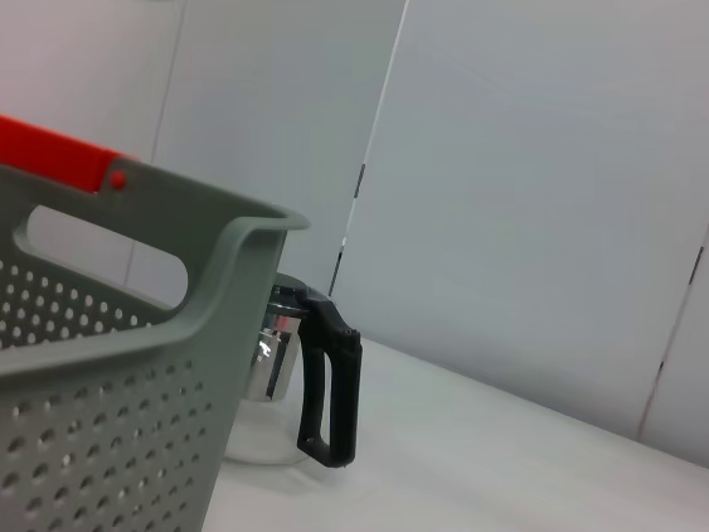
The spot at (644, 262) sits 83.6 cm from the camera.
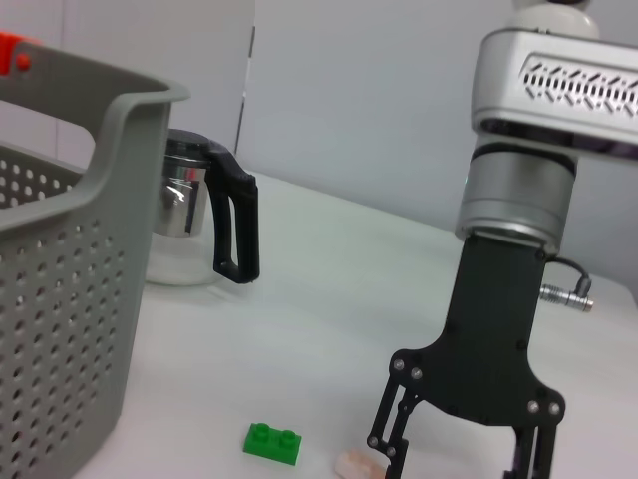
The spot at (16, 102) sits 35.2 cm from the camera.
